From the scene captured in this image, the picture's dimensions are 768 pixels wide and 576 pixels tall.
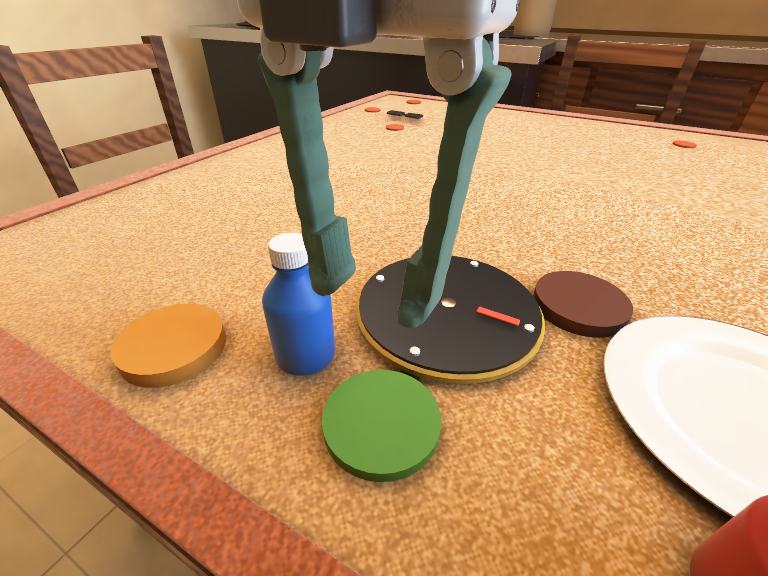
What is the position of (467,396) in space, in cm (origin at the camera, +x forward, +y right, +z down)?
(34.9, 7.6, 9.8)

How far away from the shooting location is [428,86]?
5.952 ft

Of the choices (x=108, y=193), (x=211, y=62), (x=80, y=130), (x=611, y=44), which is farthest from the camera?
(x=211, y=62)

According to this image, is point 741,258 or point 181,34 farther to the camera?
point 181,34

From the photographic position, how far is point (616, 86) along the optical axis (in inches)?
68.77

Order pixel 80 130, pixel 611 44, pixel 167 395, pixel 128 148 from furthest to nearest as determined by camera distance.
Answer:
pixel 80 130 → pixel 611 44 → pixel 128 148 → pixel 167 395

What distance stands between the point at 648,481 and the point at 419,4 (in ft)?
1.129

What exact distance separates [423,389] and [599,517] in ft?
0.501

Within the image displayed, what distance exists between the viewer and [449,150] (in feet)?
0.486

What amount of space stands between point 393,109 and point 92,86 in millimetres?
1997

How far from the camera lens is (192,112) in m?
2.747

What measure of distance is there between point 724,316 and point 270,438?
0.509 metres

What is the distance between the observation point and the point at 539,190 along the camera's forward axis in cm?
73.3

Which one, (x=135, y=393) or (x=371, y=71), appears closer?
(x=135, y=393)

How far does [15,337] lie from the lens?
1.317 feet

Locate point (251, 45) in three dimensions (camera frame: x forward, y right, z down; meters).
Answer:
(2.167, -0.744, -1.362)

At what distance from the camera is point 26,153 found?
201.8 cm

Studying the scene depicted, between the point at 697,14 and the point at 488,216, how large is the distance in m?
2.273

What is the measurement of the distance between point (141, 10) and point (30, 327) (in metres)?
2.725

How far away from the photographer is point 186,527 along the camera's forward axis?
0.838ft

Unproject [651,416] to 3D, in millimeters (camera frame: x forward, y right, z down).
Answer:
(320, 222, 107)

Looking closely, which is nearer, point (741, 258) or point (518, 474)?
point (518, 474)

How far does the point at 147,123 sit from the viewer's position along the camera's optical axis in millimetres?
2502
